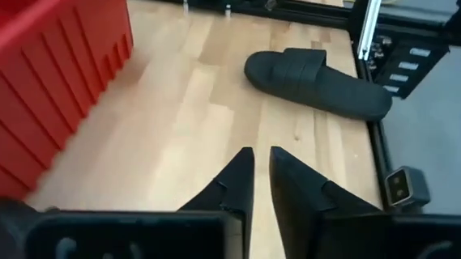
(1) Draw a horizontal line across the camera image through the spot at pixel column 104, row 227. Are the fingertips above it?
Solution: yes
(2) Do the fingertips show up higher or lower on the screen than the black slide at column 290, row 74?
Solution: lower
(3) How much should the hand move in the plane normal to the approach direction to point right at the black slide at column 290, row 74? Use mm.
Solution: right by 92mm, down by 32mm
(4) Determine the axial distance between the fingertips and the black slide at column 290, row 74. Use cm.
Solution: 35.5cm
